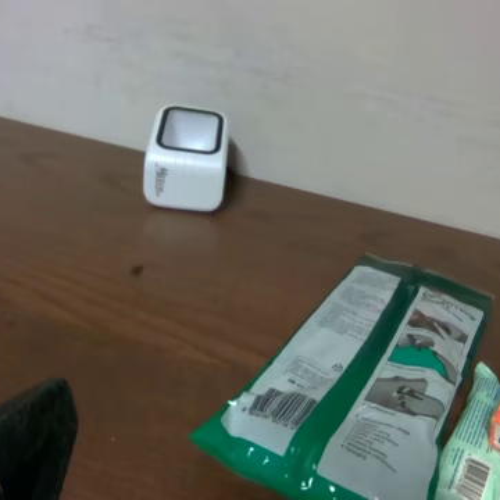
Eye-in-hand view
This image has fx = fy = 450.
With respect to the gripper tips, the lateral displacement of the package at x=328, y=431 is 19 millimetres to the right.
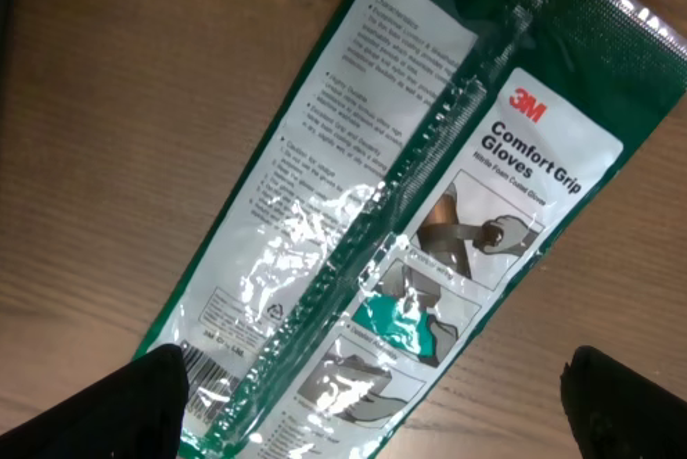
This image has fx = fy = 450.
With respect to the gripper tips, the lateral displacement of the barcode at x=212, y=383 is 79 millimetres to the left.
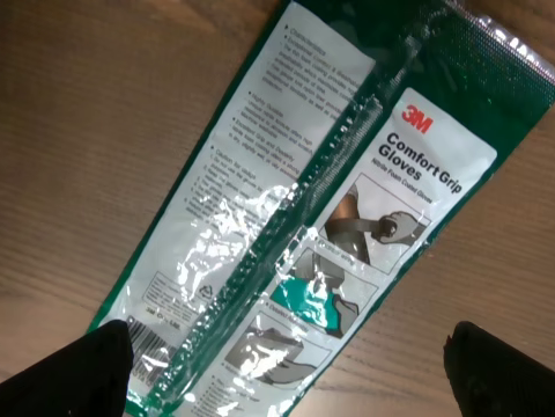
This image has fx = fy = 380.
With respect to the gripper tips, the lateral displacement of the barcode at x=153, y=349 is 79 millimetres to the left.
